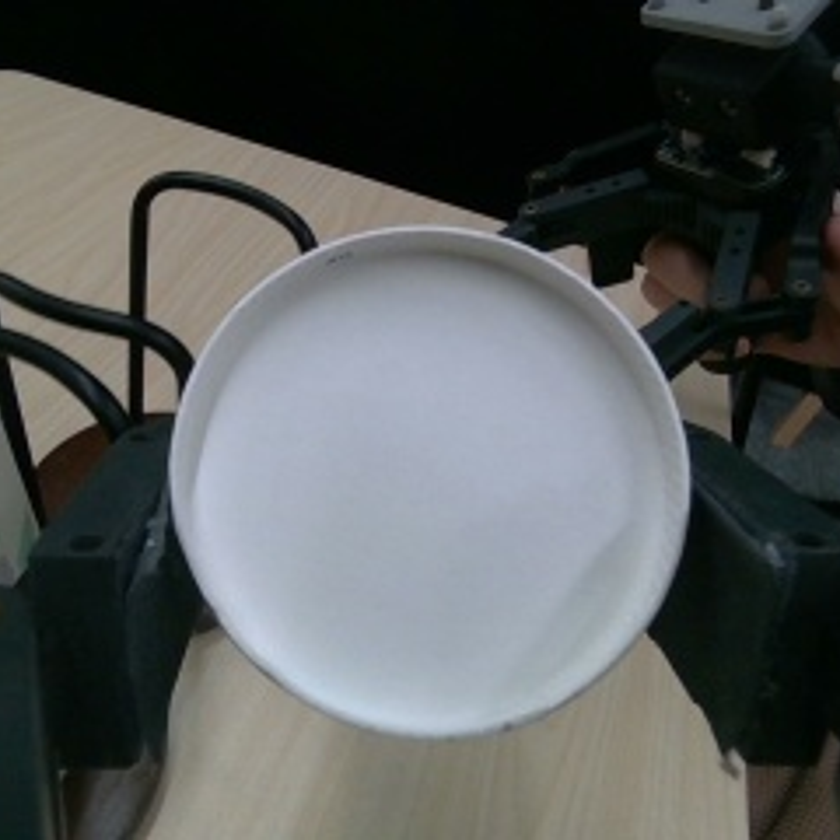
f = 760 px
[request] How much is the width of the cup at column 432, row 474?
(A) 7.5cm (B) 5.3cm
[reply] B
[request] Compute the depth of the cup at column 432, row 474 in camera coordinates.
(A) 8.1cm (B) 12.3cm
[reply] A
